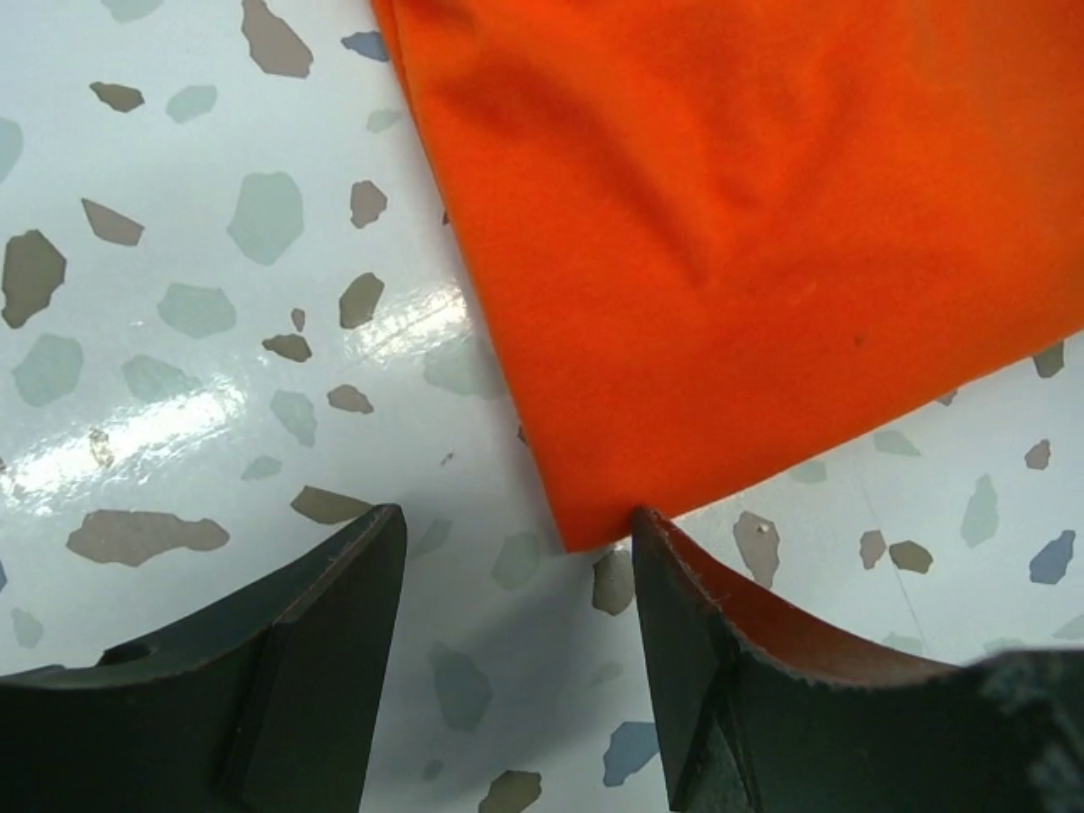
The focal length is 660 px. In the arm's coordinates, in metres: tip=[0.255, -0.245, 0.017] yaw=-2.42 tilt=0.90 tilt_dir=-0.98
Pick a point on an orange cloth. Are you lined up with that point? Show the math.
Orange cloth: pixel (754, 224)
Where the gripper would land, going straight down: (511, 516)
Gap right in the image ≈ 0.056 m
Gap up in the image ≈ 0.069 m
Image right, in the arm's axes = (cos(yaw), sin(yaw)) = (cos(-2.42), sin(-2.42)) = (-0.751, -0.661)
Image up, in the arm's axes = (-sin(yaw), cos(yaw)) = (0.661, -0.751)
Move = gap right × image right + gap up × image up = 0.056 × (-0.751, -0.661) + 0.069 × (0.661, -0.751) = (0.004, -0.089) m
New position = tip + move = (0.255, -0.245) + (0.004, -0.089) = (0.259, -0.334) m
Length of the move = √(0.004² + (-0.089)²) = 0.089 m
Lined up (within 0.02 m)? 0.089 ≥ 0.02, so no
